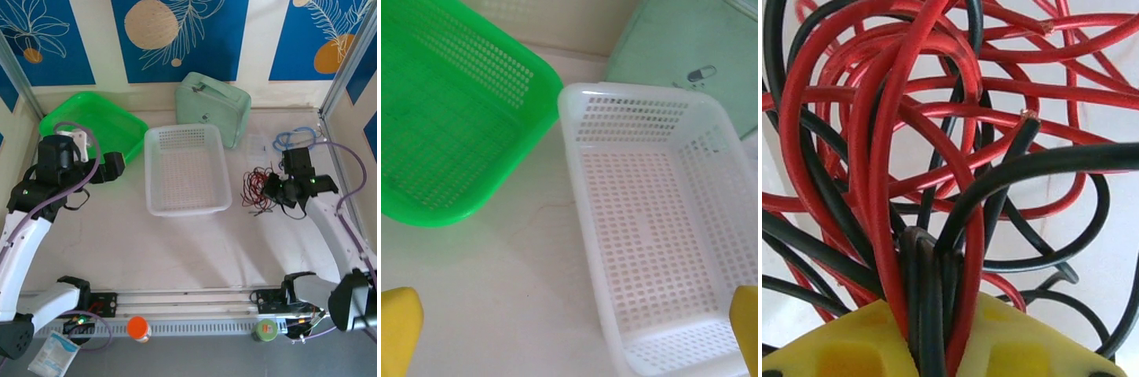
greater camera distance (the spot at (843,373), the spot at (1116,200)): spot at (1116,200)
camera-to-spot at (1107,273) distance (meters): 0.220
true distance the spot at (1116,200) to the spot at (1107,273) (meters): 0.036
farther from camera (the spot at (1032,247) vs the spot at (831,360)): spot at (1032,247)
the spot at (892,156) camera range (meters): 0.250
